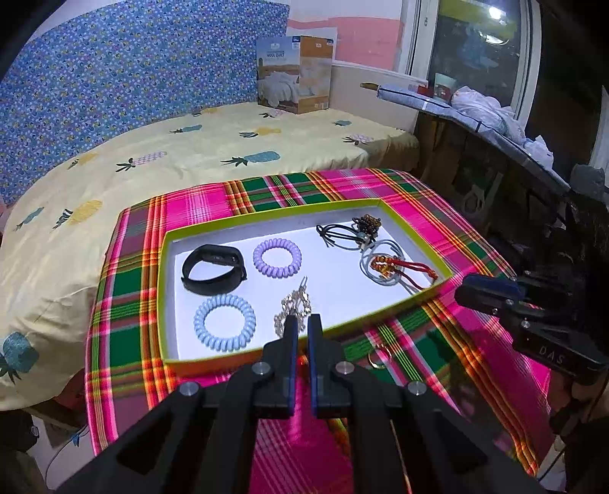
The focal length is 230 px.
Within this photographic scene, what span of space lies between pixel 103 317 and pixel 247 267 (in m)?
0.168

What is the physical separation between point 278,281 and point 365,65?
1.509m

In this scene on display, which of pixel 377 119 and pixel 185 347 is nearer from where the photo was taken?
pixel 185 347

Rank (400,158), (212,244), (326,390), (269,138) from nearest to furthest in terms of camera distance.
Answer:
(326,390) < (212,244) < (269,138) < (400,158)

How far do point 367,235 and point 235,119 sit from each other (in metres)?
1.097

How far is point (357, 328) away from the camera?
7.49 inches

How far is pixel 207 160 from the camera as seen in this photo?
614mm

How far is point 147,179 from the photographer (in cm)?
52.2

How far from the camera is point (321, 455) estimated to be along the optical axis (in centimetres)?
12.3

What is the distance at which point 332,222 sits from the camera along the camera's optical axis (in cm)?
30.2

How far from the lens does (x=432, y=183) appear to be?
1022 millimetres

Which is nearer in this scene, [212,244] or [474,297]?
[474,297]

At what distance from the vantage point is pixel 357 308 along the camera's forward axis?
0.215m

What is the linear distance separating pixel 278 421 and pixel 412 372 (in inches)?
4.76

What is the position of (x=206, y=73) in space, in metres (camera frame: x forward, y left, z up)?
(0.945, 0.550, 1.090)

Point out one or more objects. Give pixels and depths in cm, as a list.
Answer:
- pink-and-green plaid cloth (456,243): 31.2 cm

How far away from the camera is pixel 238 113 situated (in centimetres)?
111.5

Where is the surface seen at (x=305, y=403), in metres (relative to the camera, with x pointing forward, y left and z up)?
(0.151, -0.003, -0.106)
